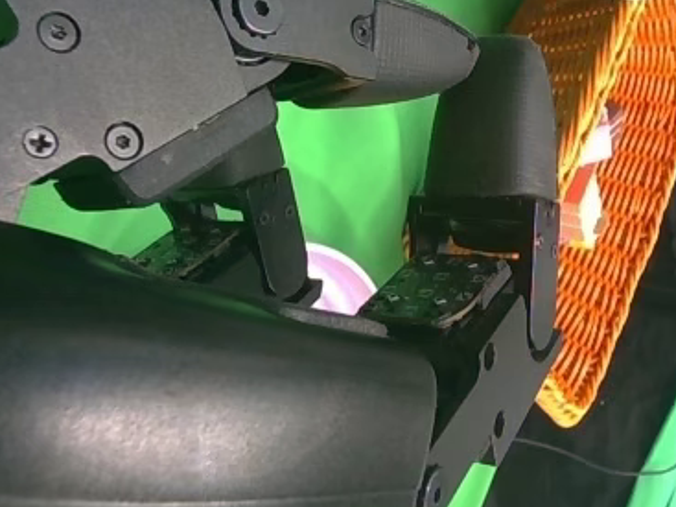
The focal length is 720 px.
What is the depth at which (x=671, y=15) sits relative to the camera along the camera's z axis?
1.461 ft

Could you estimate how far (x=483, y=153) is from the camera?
6.45 inches

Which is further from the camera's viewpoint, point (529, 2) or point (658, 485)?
point (658, 485)

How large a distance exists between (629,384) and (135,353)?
88.5cm

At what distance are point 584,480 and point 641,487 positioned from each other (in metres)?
0.066

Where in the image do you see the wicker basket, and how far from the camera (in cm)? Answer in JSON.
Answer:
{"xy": [643, 124], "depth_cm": 48.9}

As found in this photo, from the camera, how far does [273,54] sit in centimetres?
11.4

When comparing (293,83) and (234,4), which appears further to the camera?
(293,83)

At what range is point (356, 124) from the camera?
317 millimetres

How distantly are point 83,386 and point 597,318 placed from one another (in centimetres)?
43.0

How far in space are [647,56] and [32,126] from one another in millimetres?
485

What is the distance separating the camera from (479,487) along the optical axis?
0.537m

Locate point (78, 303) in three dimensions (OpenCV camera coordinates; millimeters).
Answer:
(-25, 5, 73)

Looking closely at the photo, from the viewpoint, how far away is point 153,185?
4.15 inches

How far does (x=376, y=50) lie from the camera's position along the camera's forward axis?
131mm

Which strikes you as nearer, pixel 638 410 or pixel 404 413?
pixel 404 413

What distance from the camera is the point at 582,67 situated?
32.7cm

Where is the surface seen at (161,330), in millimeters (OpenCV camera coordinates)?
(-17, 8, 76)
